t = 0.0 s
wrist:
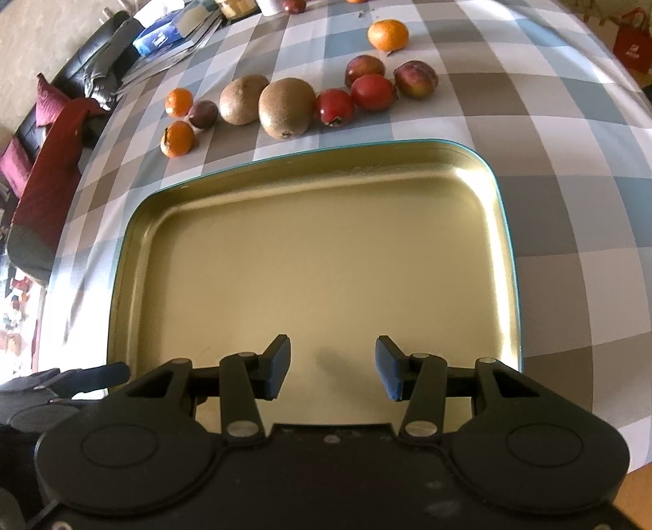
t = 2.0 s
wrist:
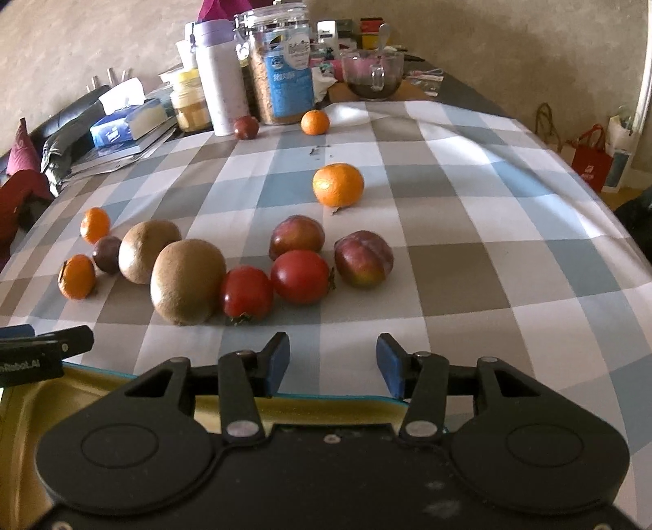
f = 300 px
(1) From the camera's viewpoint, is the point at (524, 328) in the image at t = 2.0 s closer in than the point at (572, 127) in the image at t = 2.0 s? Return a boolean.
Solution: True
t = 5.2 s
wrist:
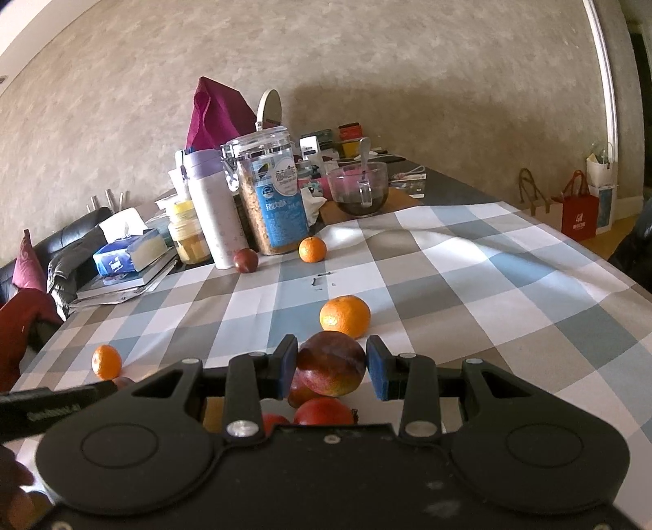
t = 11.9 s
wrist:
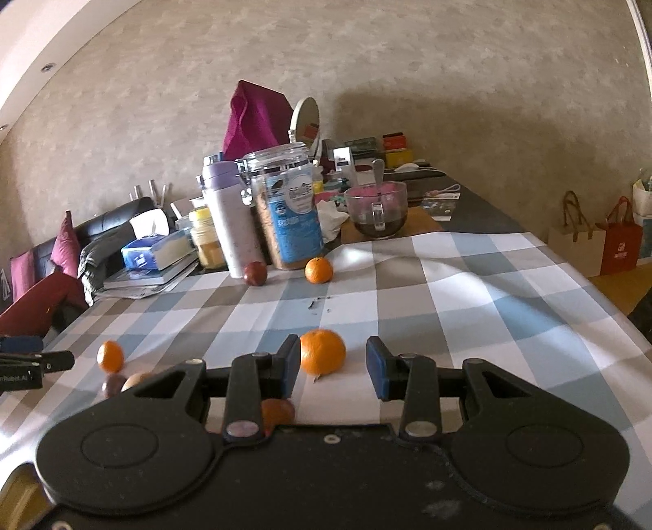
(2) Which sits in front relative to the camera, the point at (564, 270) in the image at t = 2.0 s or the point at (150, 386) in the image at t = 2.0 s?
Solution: point at (150, 386) in the image at t = 2.0 s
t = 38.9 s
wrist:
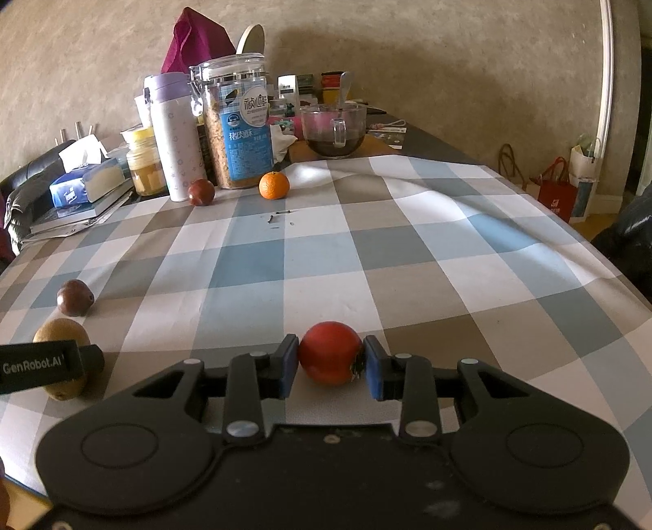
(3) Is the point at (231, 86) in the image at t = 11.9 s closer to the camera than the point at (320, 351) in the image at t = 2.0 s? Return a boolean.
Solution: False
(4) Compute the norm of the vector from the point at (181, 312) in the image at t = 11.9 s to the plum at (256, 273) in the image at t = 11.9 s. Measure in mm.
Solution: 131
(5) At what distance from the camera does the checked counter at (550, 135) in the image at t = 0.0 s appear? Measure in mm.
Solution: 189
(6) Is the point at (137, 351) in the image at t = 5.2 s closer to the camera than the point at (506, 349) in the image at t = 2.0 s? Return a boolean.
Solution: False
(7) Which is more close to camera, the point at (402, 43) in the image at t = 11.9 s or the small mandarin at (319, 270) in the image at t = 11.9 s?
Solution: small mandarin at (319, 270) in the image at t = 11.9 s
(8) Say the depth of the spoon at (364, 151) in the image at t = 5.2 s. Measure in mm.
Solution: 392
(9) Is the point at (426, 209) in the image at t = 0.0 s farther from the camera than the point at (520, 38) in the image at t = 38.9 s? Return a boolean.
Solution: False
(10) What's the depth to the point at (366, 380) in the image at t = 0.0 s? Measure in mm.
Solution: 176
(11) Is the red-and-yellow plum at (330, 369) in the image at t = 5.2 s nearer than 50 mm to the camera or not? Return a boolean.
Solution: False
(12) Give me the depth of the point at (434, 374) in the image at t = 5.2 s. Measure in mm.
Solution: 80
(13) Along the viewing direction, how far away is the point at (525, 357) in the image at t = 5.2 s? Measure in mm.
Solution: 191
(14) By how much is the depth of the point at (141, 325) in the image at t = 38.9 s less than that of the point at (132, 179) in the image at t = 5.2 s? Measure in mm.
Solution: 1236
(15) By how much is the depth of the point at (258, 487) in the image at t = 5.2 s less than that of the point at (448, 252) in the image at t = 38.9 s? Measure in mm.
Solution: 215
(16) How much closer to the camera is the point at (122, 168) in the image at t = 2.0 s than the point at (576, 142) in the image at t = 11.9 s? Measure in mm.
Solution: 798
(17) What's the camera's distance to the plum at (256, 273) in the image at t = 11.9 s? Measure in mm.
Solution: 435
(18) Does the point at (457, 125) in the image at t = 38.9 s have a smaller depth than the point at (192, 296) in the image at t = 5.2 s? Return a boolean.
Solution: False
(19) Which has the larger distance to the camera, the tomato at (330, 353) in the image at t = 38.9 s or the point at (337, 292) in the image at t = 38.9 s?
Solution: point at (337, 292) in the image at t = 38.9 s
